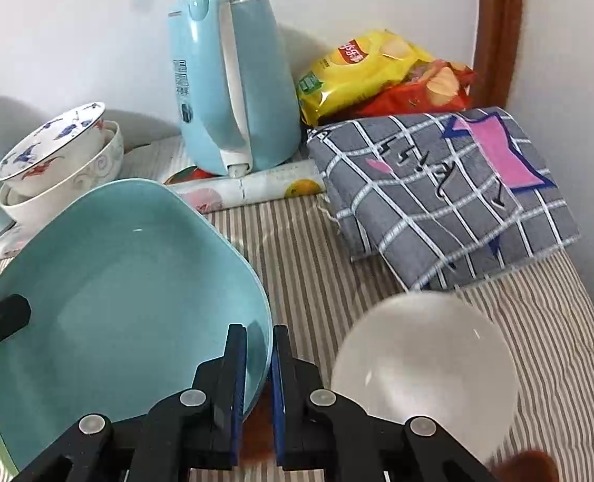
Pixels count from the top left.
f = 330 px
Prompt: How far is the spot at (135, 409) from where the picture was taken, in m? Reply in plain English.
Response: The estimated depth of the spot at (135, 409) from the camera is 0.117 m.

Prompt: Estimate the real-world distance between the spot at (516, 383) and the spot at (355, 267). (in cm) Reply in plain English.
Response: As the crow flies, the spot at (516, 383) to the spot at (355, 267) is 17.0 cm.

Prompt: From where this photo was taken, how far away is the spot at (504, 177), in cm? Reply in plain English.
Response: The spot at (504, 177) has a depth from the camera of 28.2 cm.

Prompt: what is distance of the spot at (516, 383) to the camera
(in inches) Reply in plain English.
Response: In camera coordinates, the spot at (516, 383) has a depth of 6.0 in.

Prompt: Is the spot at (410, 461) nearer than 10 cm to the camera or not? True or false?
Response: true

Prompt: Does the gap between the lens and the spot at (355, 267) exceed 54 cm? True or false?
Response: false

